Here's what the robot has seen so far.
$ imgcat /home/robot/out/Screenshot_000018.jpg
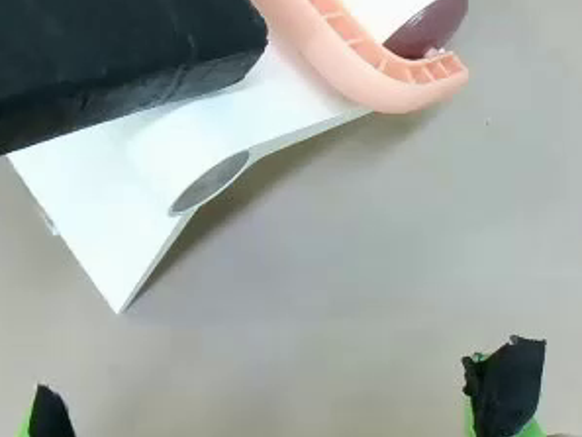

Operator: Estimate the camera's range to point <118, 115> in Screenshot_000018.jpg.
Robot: 13.7 cm
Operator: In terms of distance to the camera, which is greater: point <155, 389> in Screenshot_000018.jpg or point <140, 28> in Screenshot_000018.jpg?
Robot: point <155, 389> in Screenshot_000018.jpg
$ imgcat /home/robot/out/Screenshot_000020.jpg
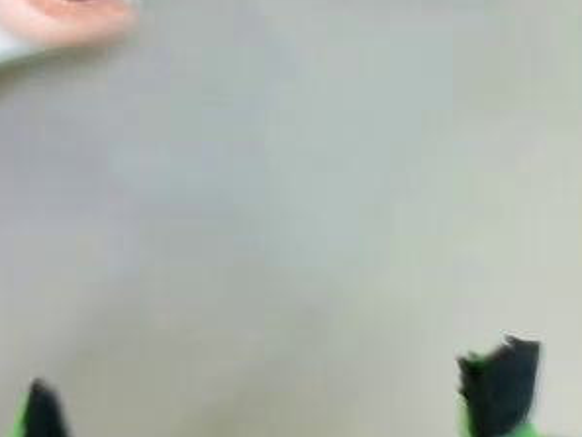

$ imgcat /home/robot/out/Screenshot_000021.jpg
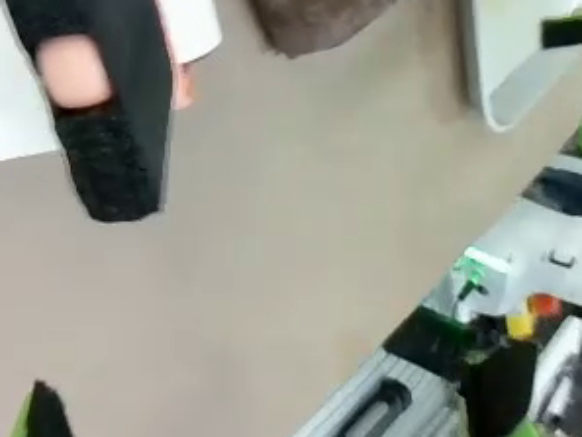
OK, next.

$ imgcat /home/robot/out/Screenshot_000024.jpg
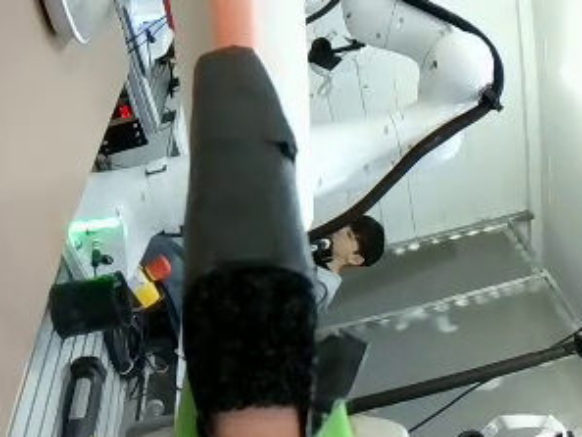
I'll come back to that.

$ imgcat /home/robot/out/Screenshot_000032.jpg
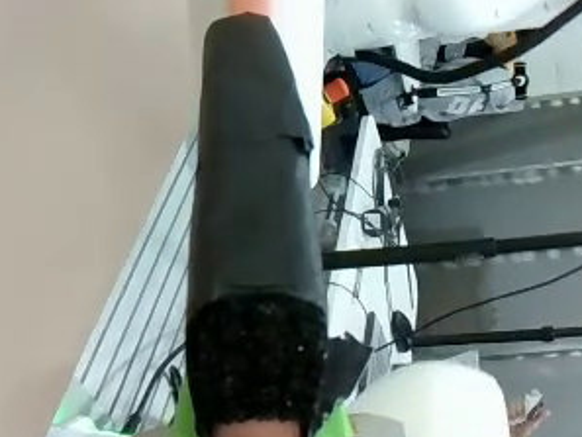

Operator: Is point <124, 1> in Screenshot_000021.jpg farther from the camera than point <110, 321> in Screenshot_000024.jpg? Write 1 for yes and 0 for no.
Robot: 0
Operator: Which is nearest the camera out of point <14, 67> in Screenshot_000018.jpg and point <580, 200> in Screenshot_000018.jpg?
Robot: point <14, 67> in Screenshot_000018.jpg
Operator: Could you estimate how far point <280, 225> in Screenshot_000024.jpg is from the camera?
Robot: 10.6 cm
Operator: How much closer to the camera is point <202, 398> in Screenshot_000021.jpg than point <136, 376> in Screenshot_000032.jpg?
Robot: 26.4 cm
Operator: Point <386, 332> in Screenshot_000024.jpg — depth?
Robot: 408.4 cm
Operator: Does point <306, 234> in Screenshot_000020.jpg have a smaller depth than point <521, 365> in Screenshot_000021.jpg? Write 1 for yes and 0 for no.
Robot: 0
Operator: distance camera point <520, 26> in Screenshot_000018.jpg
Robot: 24.1 cm
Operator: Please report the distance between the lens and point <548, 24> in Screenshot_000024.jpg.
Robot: 375.9 cm
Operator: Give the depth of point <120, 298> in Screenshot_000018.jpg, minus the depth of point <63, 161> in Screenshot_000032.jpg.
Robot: -19.8 cm
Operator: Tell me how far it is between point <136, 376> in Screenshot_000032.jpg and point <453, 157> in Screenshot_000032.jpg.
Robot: 376.5 cm
